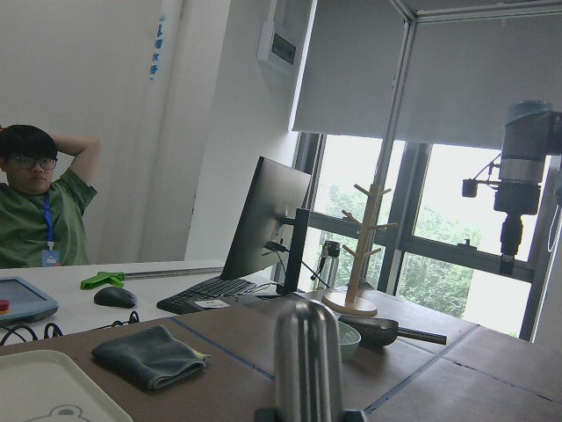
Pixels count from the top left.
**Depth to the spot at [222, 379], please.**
It's roughly 0.59 m from the lens.

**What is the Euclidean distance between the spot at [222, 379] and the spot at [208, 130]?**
Around 2.08 m, point to point.

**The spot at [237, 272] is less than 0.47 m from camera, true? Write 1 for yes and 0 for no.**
0

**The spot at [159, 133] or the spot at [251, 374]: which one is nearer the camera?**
The spot at [251, 374] is closer.

